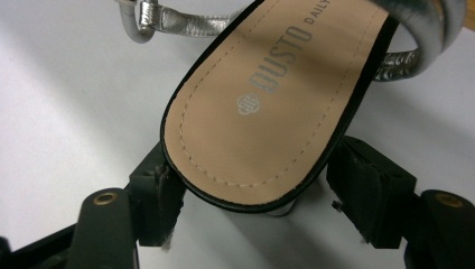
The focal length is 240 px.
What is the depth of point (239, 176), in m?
0.082
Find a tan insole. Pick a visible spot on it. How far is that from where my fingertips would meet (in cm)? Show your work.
Where the fingertips would meet: pixel (256, 148), depth ≈ 11.2 cm
Tan insole: pixel (258, 105), depth ≈ 9.0 cm
Forward = object depth - fingertip depth = 9.0 - 11.2 = -2.2 cm
Right of the fingertips ≈ -0.1 cm
Down from the fingertips ≈ -1.7 cm
Distance = sqrt(forward^2 + right^2 + down^2) = sqrt((-2.2)^2 + (-0.1)^2 + (-1.7)^2) = 2.8 cm
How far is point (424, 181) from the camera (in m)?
0.109
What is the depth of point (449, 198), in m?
0.061
